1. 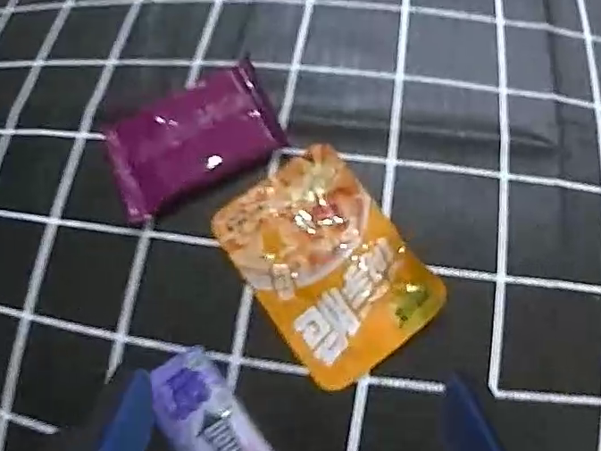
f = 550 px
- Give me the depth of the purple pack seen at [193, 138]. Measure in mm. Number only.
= 244
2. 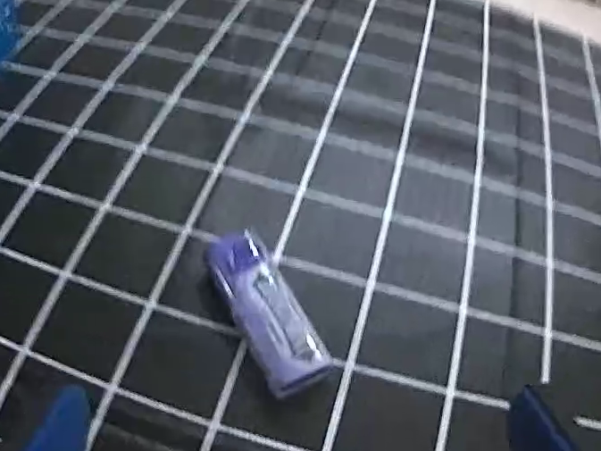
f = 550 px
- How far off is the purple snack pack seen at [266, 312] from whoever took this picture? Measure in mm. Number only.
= 254
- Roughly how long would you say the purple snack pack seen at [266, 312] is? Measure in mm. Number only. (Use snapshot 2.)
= 86
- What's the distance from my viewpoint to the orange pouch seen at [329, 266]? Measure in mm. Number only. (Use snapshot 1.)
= 220
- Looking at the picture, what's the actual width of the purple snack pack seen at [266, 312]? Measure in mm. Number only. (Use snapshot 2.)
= 33
